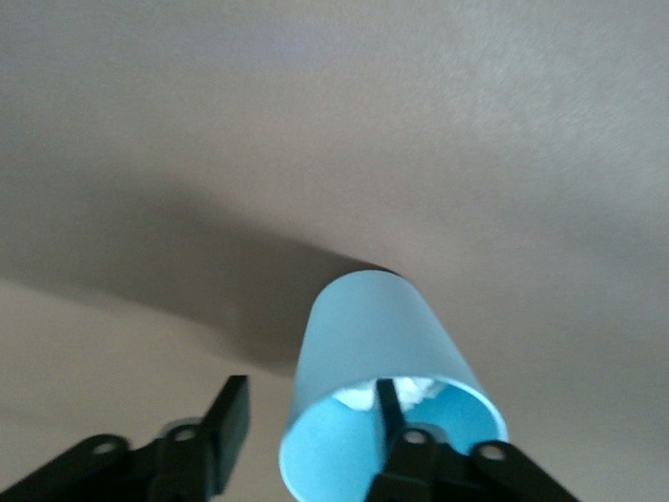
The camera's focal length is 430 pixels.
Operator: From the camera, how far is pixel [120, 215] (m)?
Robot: The camera is 0.183 m from pixel [120, 215].
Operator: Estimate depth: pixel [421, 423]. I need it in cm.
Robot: Estimated at 14.4 cm.
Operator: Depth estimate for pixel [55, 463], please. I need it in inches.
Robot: It's roughly 4.1 in from the lens.
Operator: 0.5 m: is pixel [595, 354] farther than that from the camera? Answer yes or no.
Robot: no
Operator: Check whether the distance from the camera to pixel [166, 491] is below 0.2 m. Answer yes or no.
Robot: yes
